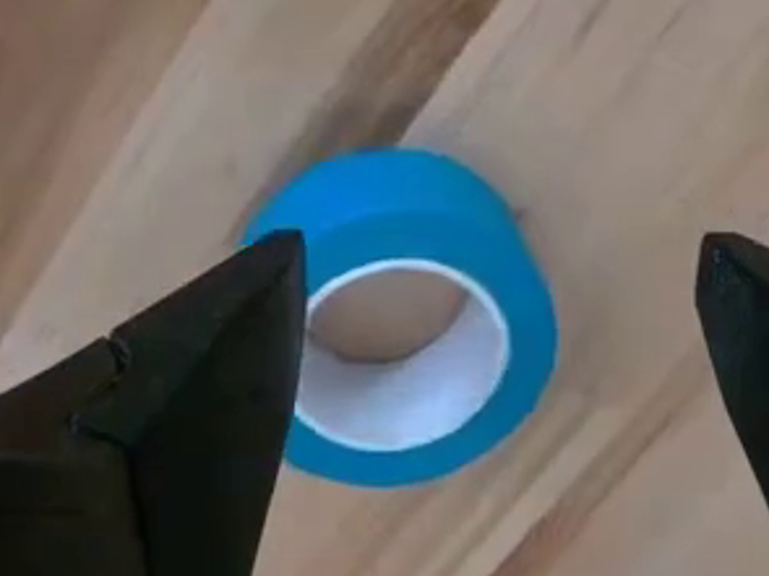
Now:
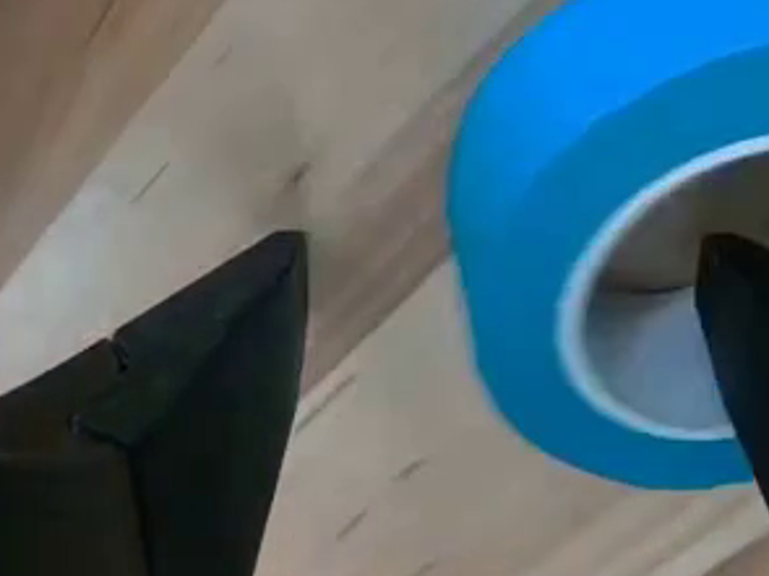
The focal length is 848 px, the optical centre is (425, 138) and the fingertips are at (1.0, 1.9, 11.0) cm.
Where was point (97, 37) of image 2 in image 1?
[3, 247]
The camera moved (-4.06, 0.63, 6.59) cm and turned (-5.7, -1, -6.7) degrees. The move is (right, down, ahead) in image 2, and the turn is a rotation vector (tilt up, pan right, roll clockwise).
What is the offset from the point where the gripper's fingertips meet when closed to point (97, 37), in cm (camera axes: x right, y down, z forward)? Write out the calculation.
Match in image 1: (3, 247)
Lens distortion: small
With the camera's turn undone = (3, 247) rotated by (5.7, 1, 6.7) degrees = (19, 113)
Disparity in x = 19 - 97 = -78 px
Pixels from centre = 19 - 425 = -406 px
Depth = (focal length * move right - pixels from centre * move ahead) / disparity = (848 * (-4.06) - (-406) * 6.59) / (-78) = (-3442.88 - (-2675.54)) / (-78) = -767.34 / (-78) = 9.8 cm
Right of the camera = (x - centre x) * depth / focal length = (97 - 425) * 9.8 / 848 = -3.8 cm
Down from the camera = (y - centre y) * depth / focal length = (37 - 138) * 9.8 / 848 = -1.2 cm
Offset = (right, down, depth) - fingertips = (-3.8, -1.2, 9.8) - (1.0, 1.9, 11.0) = (-4.8, -3.1, -1.2) cm
Between the fingers? no
